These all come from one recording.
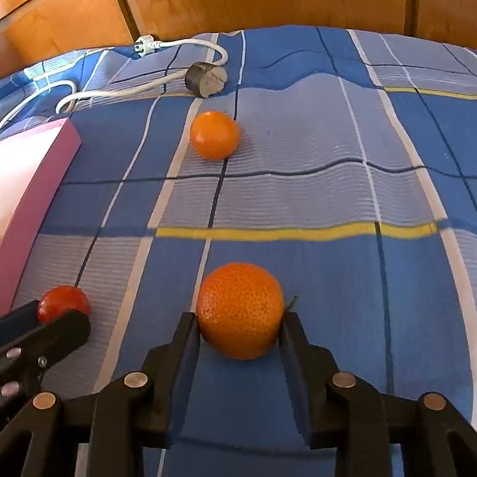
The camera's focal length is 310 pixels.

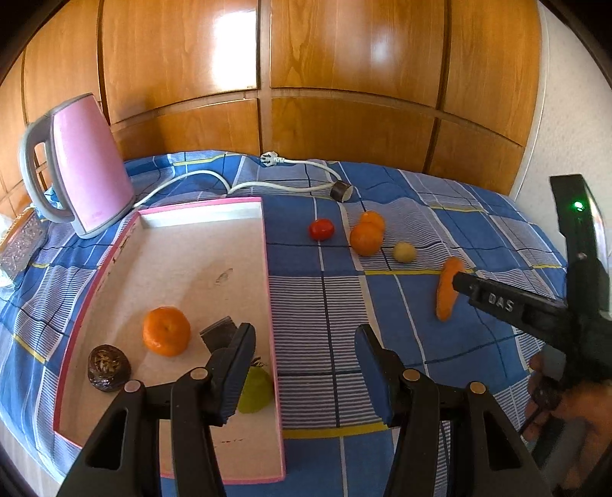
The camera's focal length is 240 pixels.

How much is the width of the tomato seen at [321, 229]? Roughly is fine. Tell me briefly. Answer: Somewhere near 32 mm.
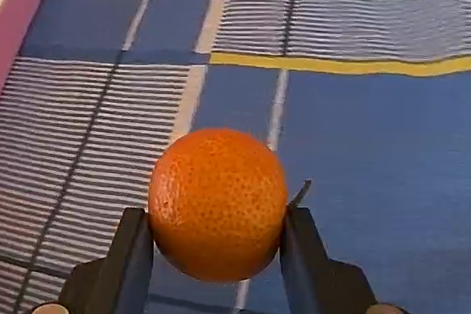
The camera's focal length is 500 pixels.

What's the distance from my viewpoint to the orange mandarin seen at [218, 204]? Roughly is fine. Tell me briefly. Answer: 107 mm from the camera.
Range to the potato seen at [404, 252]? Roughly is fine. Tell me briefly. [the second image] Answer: About 252 mm from the camera.
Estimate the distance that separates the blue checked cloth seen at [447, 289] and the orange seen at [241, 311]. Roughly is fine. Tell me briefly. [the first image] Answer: approx 103 mm
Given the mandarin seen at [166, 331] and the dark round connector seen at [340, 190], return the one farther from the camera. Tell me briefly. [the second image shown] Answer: Looks like the dark round connector.
